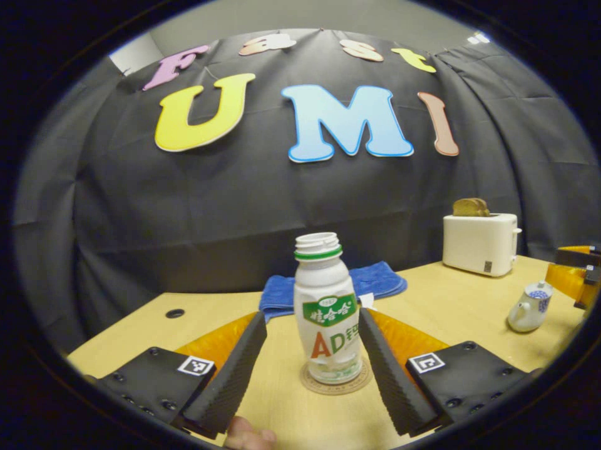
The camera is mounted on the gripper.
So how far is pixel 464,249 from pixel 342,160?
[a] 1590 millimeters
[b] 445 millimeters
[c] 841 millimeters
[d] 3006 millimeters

b

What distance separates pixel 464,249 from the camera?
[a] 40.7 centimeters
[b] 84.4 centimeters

a

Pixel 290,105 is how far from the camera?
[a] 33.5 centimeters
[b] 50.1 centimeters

b

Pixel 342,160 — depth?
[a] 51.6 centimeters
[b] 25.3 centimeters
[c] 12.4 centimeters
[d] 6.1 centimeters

a

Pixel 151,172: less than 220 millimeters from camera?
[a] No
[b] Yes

a

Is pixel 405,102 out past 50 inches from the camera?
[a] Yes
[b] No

b

